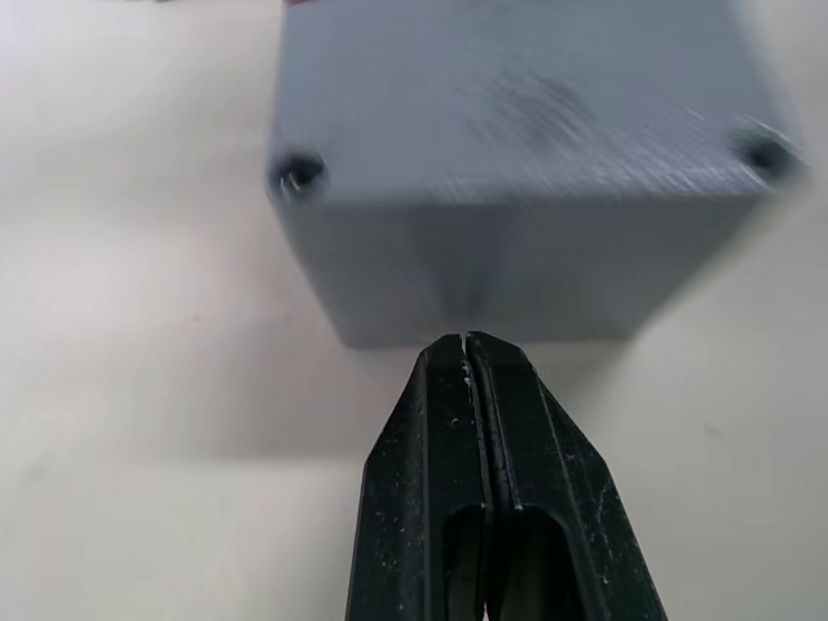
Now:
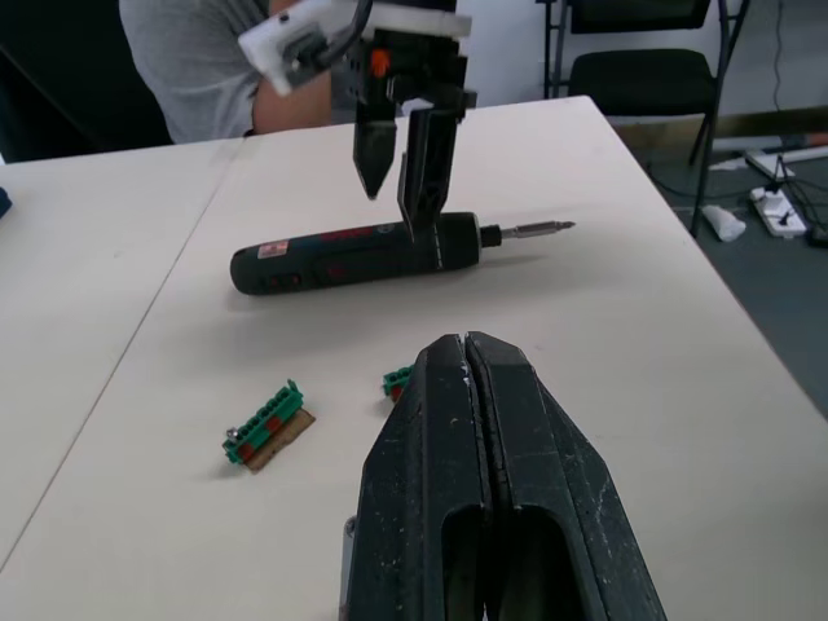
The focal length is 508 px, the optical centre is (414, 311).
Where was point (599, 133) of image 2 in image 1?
out of view
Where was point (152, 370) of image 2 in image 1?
out of view
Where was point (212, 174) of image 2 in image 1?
out of view
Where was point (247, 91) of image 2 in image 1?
out of view
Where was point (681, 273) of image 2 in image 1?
out of view
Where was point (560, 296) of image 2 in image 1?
out of view
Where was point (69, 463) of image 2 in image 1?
out of view
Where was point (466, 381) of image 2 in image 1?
on the gripper
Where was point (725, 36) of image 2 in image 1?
out of view
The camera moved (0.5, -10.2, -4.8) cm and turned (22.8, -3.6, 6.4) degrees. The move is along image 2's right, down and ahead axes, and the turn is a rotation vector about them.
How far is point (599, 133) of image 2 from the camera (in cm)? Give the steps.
Match in image 1: out of view, so can't triangulate
Depth ~ 48.0 cm
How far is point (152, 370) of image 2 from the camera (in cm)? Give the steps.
Match in image 1: out of view, so can't triangulate
Depth ~ 31.2 cm
